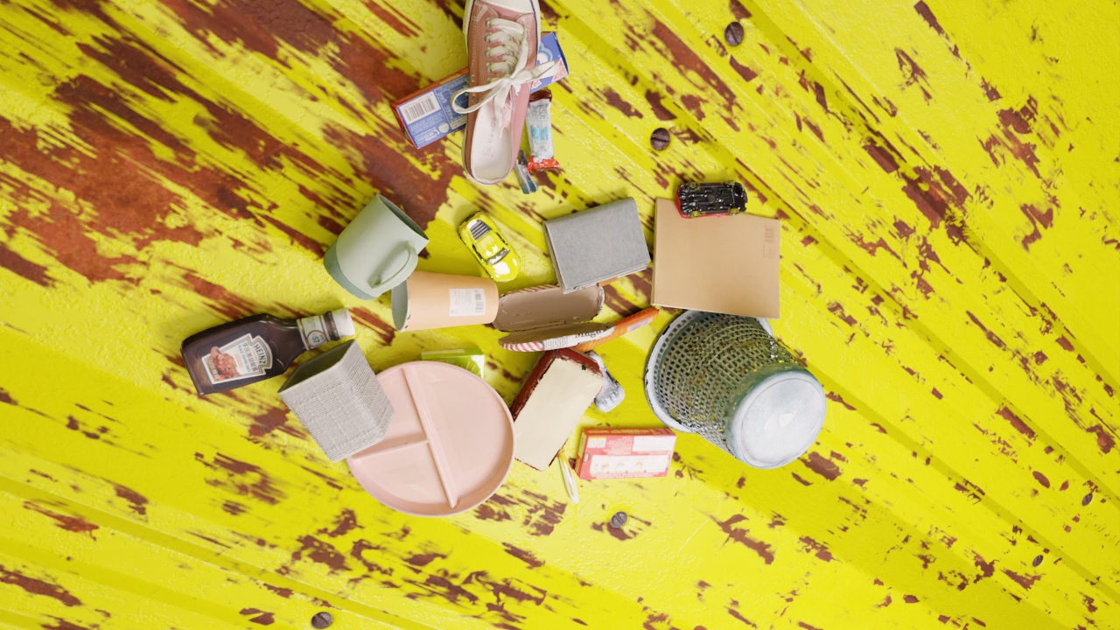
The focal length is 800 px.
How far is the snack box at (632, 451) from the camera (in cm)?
122.7
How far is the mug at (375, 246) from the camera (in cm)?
94.6
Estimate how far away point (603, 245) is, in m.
1.060
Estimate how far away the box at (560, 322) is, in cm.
107.2
